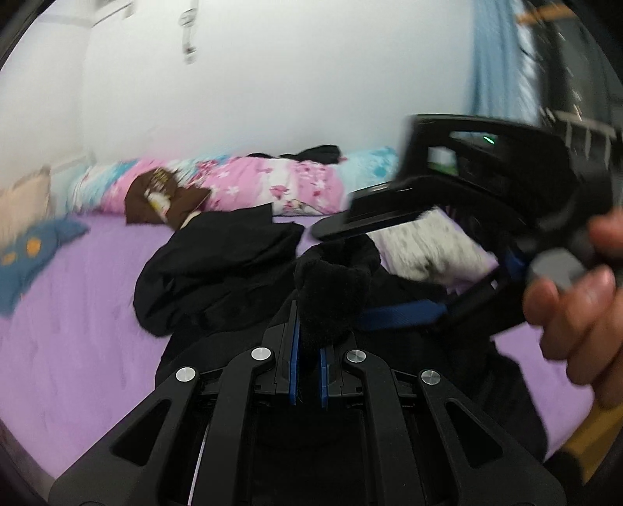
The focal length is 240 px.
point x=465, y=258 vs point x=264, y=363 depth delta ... 16.0 inches
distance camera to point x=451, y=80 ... 38.5 inches
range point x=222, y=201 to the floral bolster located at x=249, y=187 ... 5.0 inches
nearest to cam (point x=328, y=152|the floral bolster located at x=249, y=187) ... The floral bolster located at x=249, y=187
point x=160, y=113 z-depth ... 41.7 inches
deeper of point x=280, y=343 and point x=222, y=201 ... Point x=222, y=201
